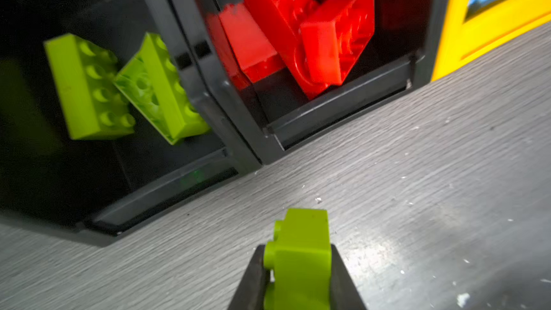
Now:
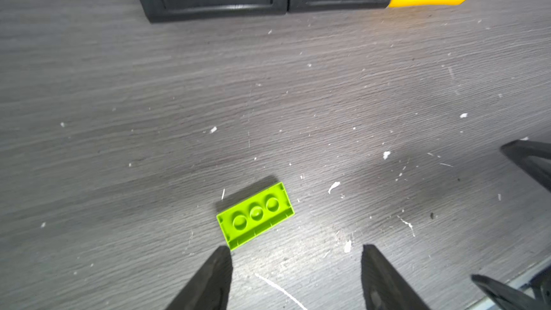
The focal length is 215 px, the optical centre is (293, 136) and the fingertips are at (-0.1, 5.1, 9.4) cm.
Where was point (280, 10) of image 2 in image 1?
[252, 169]
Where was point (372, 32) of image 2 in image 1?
[409, 111]
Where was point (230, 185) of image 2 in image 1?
out of view
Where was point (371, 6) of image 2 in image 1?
[394, 98]
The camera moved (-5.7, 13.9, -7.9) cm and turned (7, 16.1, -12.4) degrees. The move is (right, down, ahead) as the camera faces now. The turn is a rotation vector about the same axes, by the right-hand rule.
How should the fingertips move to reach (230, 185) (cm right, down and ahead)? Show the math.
In image 1: out of view, so can't triangulate
Estimated depth ≈ 20.4 cm
Right of the camera ≈ -6.0 cm
Down from the camera ≈ 4.3 cm
From the fingertips = (right, down, depth) − fingertips = (-6.0, 4.3, 20.4) − (-0.1, 5.1, 9.4) = (-5.9, -0.8, 11.0) cm
If I closed now, would that point be between the fingertips? no
